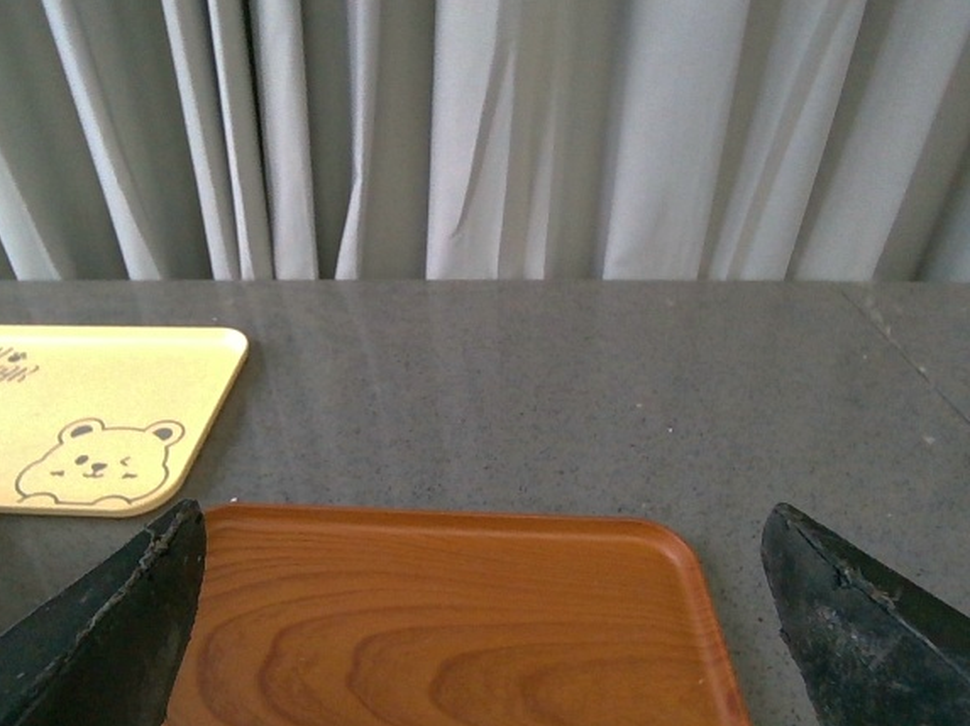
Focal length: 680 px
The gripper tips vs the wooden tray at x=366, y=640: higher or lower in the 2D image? higher
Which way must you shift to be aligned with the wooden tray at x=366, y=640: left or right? left
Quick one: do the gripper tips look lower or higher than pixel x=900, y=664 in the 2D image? higher
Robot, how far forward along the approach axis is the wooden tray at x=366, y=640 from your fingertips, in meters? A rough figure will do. about 0.16 meters
